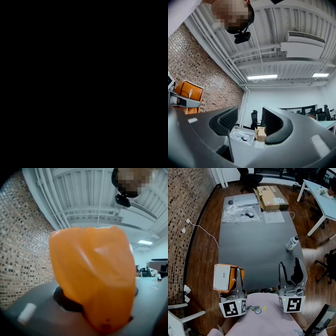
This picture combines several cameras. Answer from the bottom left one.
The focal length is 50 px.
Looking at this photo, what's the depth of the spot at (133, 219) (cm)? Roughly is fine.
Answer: 88 centimeters from the camera.
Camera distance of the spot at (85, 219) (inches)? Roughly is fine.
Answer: 61 inches.
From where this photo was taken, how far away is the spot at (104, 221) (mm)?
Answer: Approximately 1435 millimeters.
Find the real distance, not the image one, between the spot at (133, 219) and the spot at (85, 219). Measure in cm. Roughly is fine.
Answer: approx 162 centimeters
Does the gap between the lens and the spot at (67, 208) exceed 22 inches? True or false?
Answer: True
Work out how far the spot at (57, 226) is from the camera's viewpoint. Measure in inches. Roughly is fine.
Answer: The spot at (57, 226) sits about 61 inches away.
